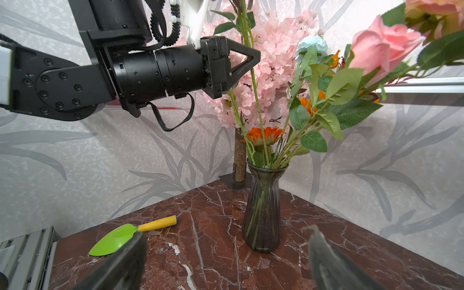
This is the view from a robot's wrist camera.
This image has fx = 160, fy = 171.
<question>Which word, left or right, makes 'the vase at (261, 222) is not to the ___ of the gripper' true from the camera's view?</question>
<answer>left</answer>
<question>For 'the gripper does not have the vase on its ___ side' to be inaccurate in the camera view, which word goes in the blank, left or right?</question>
<answer>right</answer>
